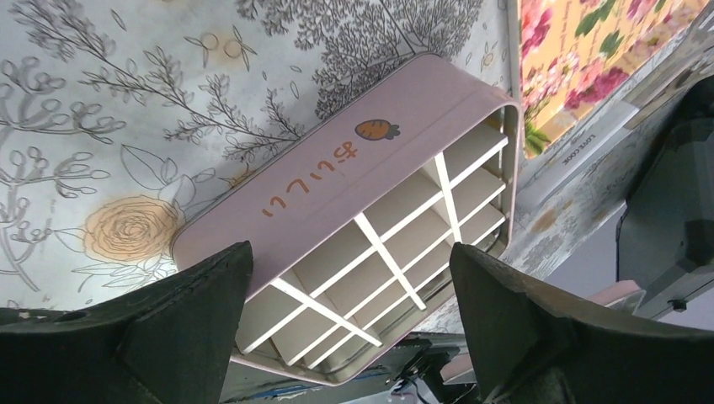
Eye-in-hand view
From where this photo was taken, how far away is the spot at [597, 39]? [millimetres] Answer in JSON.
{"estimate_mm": 269}
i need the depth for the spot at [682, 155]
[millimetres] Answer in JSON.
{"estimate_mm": 466}
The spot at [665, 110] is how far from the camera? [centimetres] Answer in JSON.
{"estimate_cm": 50.2}
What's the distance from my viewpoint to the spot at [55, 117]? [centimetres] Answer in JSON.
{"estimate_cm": 12.0}
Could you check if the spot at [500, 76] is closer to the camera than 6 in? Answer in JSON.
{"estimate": false}
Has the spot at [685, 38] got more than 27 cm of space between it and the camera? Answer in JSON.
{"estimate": true}
